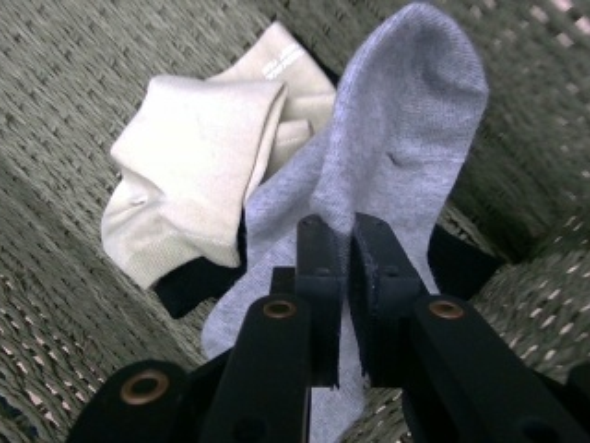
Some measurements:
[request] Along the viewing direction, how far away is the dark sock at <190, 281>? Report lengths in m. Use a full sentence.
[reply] Measured from the camera, the dark sock at <190, 281> is 0.21 m away.
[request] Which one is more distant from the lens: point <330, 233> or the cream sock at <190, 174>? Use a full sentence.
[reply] Of point <330, 233> and the cream sock at <190, 174>, the one sitting further away is the cream sock at <190, 174>.
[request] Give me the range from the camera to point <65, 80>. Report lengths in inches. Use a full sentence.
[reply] Measured from the camera, point <65, 80> is 9 in away.
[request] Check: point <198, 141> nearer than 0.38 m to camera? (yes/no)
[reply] yes
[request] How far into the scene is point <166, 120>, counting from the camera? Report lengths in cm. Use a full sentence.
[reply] Along the camera's viewing axis, point <166, 120> is 20 cm out.
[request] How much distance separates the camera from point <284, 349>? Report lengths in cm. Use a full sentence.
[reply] In this image, the depth of point <284, 349> is roughly 6 cm.
